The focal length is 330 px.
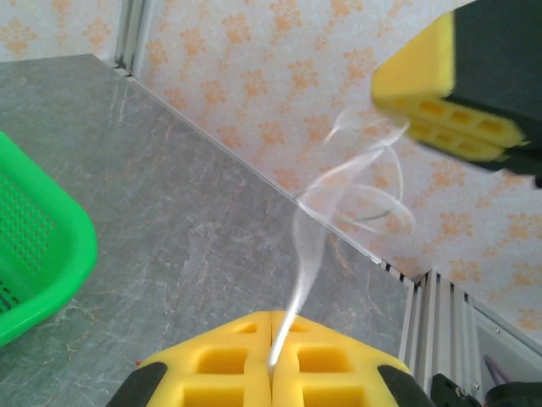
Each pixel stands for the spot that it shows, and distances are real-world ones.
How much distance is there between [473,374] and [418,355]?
8.7 cm

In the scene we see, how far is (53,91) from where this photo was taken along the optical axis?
0.494 meters

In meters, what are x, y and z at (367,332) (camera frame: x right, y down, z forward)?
(0.132, 0.169, 0.436)

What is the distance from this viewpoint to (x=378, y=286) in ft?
1.681

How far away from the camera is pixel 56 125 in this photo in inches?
17.59

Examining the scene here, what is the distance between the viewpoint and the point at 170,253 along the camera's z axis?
0.388 metres

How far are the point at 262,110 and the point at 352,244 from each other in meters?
0.291

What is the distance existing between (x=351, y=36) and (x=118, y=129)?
0.377m

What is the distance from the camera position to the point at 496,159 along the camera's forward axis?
0.489ft

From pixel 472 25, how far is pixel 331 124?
453mm

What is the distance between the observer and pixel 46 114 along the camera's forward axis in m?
0.454

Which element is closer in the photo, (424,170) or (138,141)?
(138,141)

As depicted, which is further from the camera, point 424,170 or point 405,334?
point 424,170

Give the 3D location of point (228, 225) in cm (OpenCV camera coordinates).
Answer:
(-5.3, 3.0, 46.1)

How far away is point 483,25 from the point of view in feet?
0.408

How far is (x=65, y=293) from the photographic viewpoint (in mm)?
217

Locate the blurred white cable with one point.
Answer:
(309, 246)

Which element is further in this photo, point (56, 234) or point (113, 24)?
point (113, 24)
